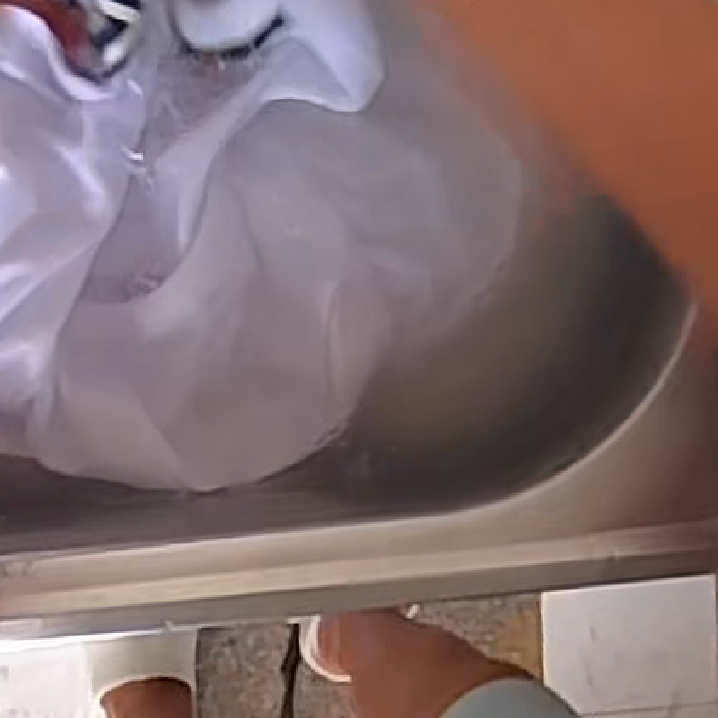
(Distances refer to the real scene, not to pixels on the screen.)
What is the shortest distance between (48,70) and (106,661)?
33.53 inches

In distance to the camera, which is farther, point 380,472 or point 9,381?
point 380,472

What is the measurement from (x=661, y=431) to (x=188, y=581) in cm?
16.4

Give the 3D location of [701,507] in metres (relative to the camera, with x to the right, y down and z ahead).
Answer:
(0.115, 0.049, 0.386)

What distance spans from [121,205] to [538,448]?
182 millimetres

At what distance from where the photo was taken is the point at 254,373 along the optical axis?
423mm

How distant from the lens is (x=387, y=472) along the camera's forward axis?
1.491 ft

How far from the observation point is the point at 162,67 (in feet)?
1.349

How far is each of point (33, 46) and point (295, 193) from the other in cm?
10.4

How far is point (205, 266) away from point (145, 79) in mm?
70

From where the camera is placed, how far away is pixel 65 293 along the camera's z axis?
398mm

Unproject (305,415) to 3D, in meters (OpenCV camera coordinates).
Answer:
(-0.019, 0.020, 0.423)

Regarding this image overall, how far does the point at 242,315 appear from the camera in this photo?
0.423 m

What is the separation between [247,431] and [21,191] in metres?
0.115

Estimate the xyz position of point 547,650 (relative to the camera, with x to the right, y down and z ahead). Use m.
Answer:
(0.199, 0.305, 1.234)

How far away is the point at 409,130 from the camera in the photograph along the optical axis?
0.419 m

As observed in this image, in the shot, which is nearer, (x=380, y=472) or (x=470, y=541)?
(x=470, y=541)

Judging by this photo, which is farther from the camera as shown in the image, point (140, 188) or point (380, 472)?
point (380, 472)

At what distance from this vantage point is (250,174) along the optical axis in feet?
1.375

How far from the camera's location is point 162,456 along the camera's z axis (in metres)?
0.415

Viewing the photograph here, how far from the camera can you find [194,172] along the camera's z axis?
0.411 m
